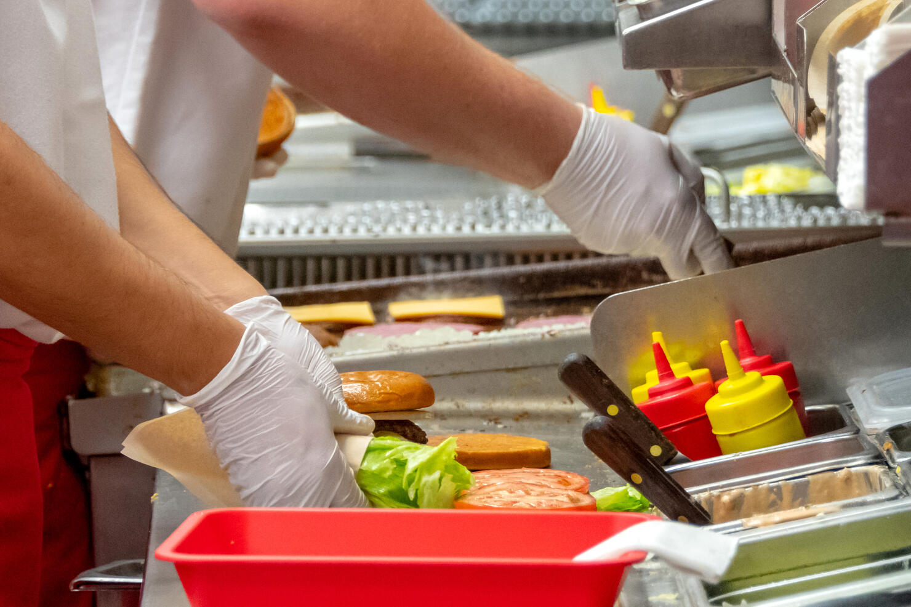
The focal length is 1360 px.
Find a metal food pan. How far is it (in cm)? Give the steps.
Pixel: (799, 498)
Opposite edges: (708, 510), (894, 481)
Apparent size = √((894 - 708)² + (510 - 481)²) = 188 px
Physical size ≈ 13.3 cm
Distance = focal length × physical size / apparent size = 1360 × 13.3 / 188 = 96.2 cm
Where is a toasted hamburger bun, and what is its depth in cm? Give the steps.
Pixel: (497, 451)
Opposite edges: (427, 443), (549, 455)
Apparent size = √((549 - 427)² + (455 - 443)²) = 123 px
Physical size ≈ 10.2 cm
Distance = focal length × physical size / apparent size = 1360 × 10.2 / 123 = 112.8 cm
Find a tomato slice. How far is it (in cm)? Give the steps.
Pixel: (524, 498)
Opposite edges: (460, 496), (593, 500)
Apparent size = √((593 - 460)² + (500 - 496)²) = 133 px
Physical size ≈ 9.5 cm
Distance = focal length × physical size / apparent size = 1360 × 9.5 / 133 = 97.1 cm
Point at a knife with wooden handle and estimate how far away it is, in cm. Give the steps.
Pixel: (641, 471)
Opposite edges: (588, 423), (708, 524)
Apparent size = √((708 - 588)² + (524 - 423)²) = 157 px
Physical size ≈ 10.7 cm
Distance = focal length × physical size / apparent size = 1360 × 10.7 / 157 = 92.7 cm
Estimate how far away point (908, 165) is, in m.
0.70
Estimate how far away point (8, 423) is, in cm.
111.5
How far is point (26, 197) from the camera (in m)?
0.87
